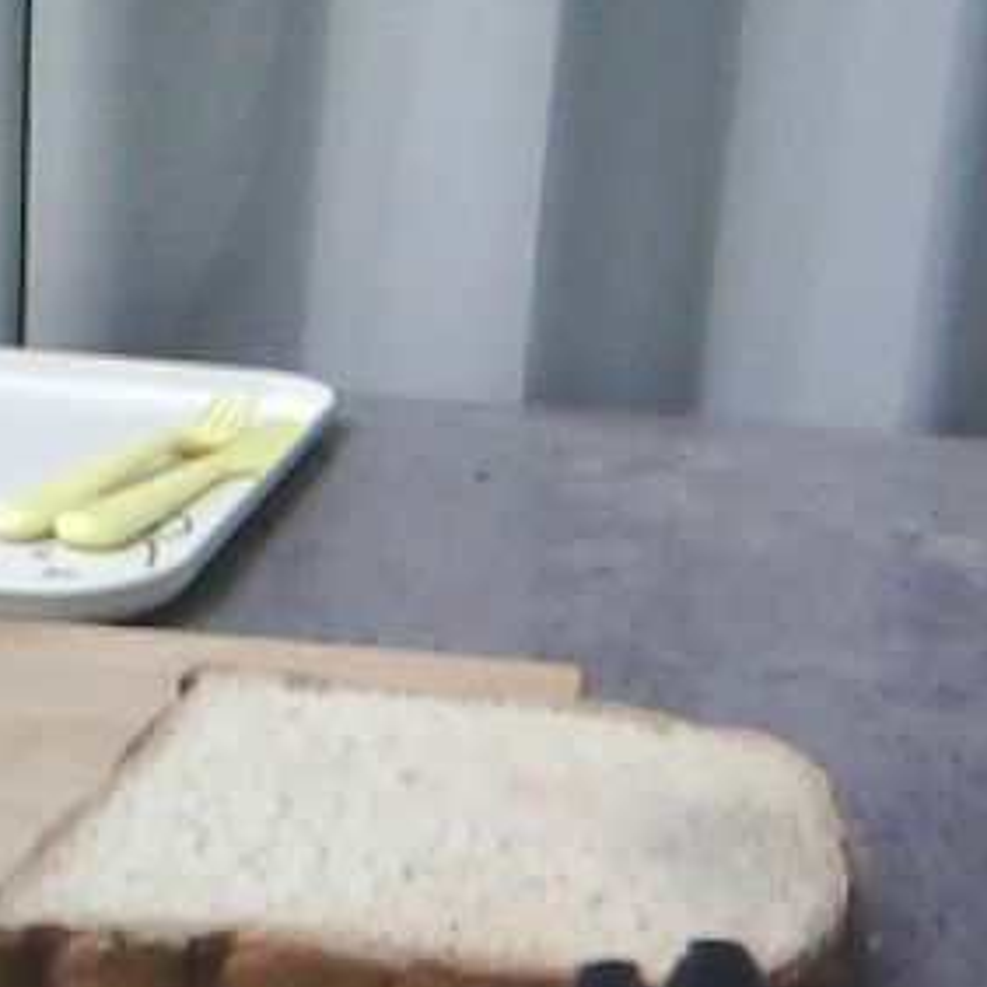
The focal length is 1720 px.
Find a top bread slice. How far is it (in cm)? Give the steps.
Location: (313, 862)
Edge pixels: (39, 843), (841, 917)
Size in the image = sqrt((841 - 39)^2 + (917 - 843)^2) = 805 px
Actual size ≈ 13.5 cm
Depth = focal length * actual size / size in the image = 1720 * 13.5 / 805 = 28.8 cm
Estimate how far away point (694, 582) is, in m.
0.547
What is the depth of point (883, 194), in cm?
73.8
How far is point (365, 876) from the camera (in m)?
0.290
